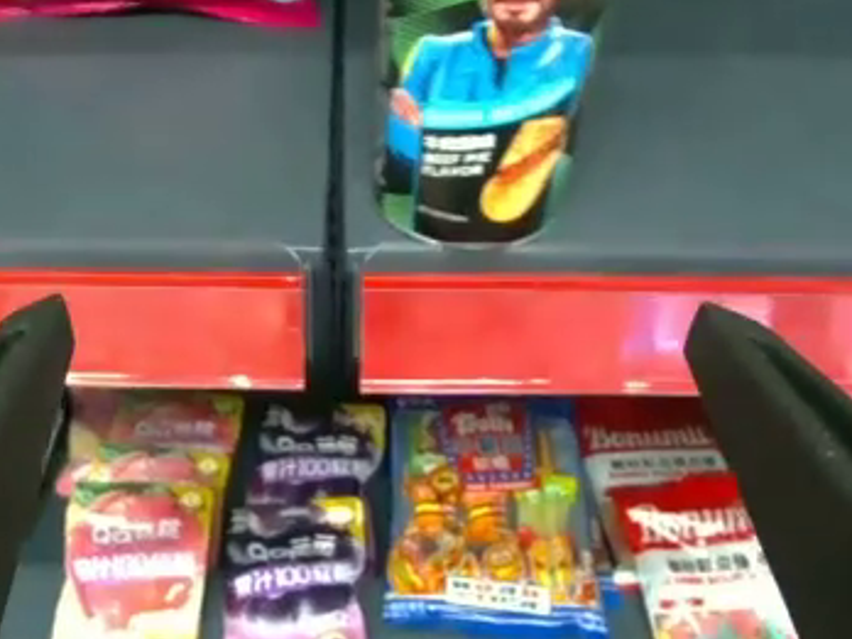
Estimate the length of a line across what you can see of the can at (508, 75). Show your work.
Real span: about 5.7 cm
Endpoints: (385, 74), (588, 77)
Span in the image = sqrt((588 - 385)^2 + (77 - 74)^2) = 203 px
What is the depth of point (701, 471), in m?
0.645
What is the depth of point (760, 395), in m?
0.106
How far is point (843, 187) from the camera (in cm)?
28.2
